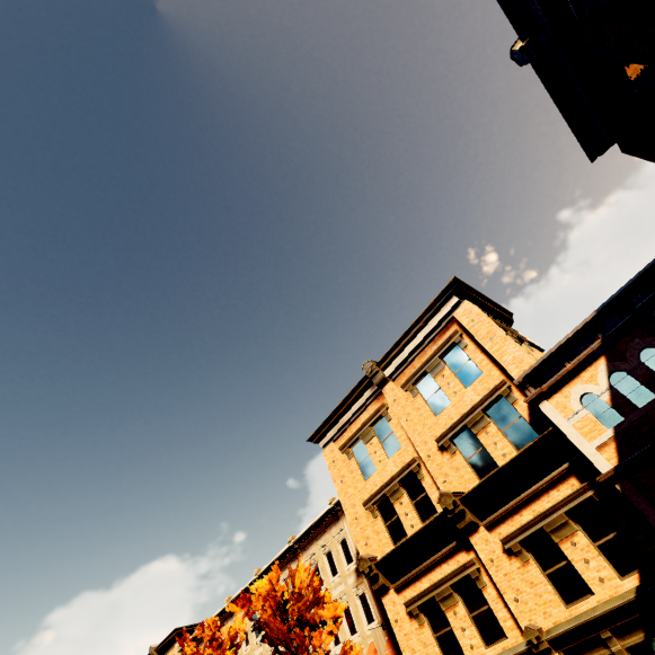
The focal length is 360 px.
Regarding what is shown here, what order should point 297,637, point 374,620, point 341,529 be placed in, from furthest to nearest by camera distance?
point 341,529
point 374,620
point 297,637

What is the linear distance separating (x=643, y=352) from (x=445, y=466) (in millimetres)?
7583

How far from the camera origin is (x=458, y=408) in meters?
14.8

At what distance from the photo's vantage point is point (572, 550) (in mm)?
10798

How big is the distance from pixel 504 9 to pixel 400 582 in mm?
19373

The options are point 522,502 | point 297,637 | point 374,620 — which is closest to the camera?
point 522,502

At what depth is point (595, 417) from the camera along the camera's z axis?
1086 centimetres

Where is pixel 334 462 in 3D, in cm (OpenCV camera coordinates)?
(36, 712, 1879)

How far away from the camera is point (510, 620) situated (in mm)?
11452

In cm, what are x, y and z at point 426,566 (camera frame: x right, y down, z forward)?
(387, 933, 1396)

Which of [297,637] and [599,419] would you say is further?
[297,637]

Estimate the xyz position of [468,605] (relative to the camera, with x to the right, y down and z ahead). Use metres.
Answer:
(4.95, 9.79, 12.58)

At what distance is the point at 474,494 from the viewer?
12.9m

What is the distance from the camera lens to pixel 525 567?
11541mm

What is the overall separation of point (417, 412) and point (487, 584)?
256 inches

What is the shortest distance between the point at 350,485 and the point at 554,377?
10.6 m

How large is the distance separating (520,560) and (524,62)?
15.6m

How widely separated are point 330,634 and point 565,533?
1069cm

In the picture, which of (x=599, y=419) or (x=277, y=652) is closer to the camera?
(x=599, y=419)

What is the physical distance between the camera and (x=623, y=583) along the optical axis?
9784 millimetres

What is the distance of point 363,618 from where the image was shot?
20.0 m

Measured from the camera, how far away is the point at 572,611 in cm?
1040

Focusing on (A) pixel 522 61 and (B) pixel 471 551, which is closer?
(A) pixel 522 61
